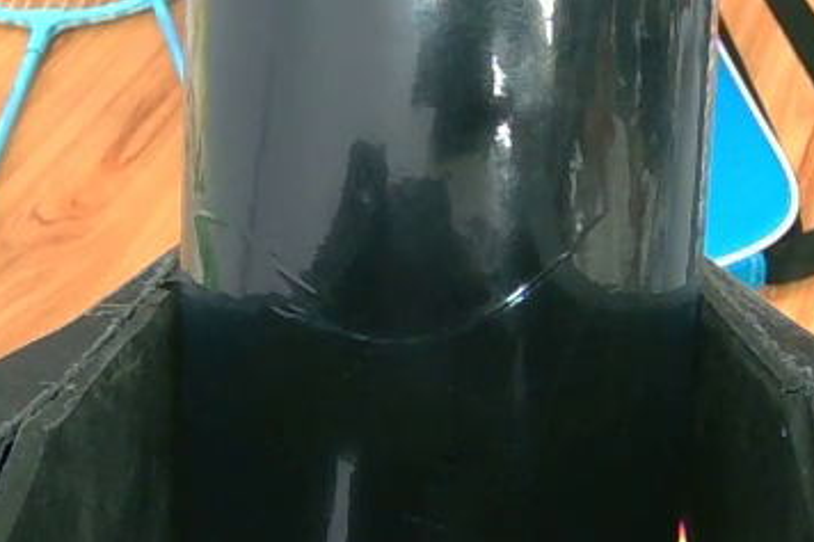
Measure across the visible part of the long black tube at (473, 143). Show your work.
Real size: about 5.6 cm
Opposite edges: (191, 138), (703, 148)
Size in pixels = sqrt((703 - 191)^2 + (148 - 138)^2) = 512 px
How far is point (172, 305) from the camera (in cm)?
12.2
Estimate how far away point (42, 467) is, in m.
0.086
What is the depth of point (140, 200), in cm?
46.3
